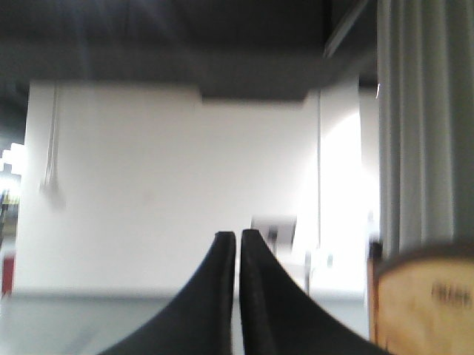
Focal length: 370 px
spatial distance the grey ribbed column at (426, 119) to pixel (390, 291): 0.68 metres
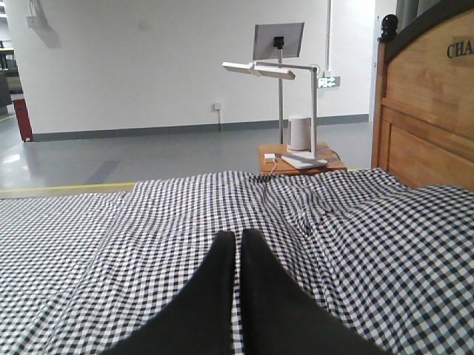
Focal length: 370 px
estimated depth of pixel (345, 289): 0.76 metres
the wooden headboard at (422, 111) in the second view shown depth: 1.14 metres
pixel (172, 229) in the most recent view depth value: 1.04 metres
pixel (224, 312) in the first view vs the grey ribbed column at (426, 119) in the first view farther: the grey ribbed column at (426, 119) in the first view
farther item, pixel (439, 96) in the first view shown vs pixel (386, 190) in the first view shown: pixel (386, 190) in the first view shown
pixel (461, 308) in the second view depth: 0.56 metres
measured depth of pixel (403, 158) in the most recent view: 1.30 metres
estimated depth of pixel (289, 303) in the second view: 0.07 metres
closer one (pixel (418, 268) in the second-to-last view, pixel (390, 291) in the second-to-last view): pixel (418, 268) in the second-to-last view
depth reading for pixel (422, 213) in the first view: 1.56 metres
